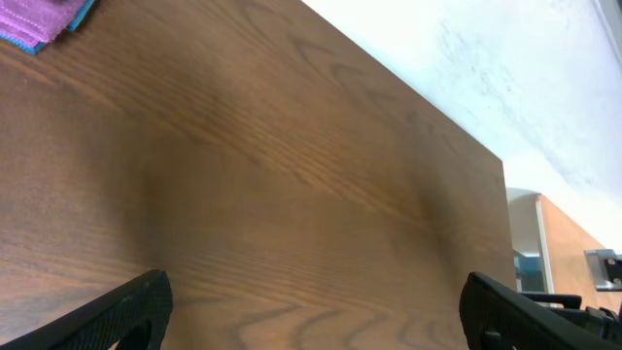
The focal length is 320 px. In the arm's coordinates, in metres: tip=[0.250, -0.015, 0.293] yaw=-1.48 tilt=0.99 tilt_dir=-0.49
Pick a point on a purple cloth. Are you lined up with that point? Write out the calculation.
Purple cloth: at (33, 18)
Going straight down, the gripper lands at: (119, 279)
Gap right in the picture: about -0.116 m
Gap up in the picture: about 0.224 m
Picture right, in the arm's axes = (cos(yaw), sin(yaw)) = (cos(-1.48), sin(-1.48)) = (0.091, -0.996)
Picture up, in the arm's axes = (-sin(yaw), cos(yaw)) = (0.996, 0.091)
Move = gap right * picture right + gap up * picture up = -0.116 * (0.091, -0.996) + 0.224 * (0.996, 0.091) = (0.213, 0.136) m
Goal = tip + move = (0.250, -0.015) + (0.213, 0.136) = (0.463, 0.121) m
Distance to move = sqrt(0.213^2 + 0.136^2) = 0.253 m
Lined up (within 0.02 m)? 0.253 >= 0.02, so no
